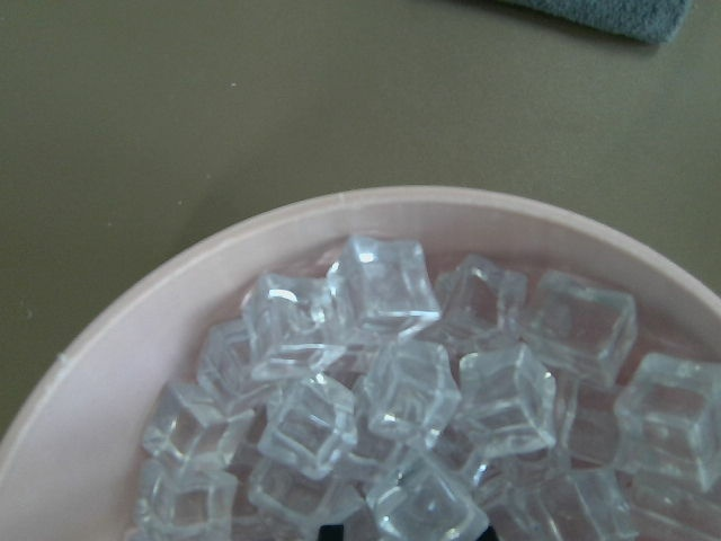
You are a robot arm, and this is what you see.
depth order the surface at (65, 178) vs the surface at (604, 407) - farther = The surface at (65, 178).
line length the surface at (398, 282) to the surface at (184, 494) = 0.089 m.
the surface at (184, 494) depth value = 0.154 m.
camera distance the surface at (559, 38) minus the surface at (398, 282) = 0.079 m.
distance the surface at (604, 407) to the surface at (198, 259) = 0.112 m.
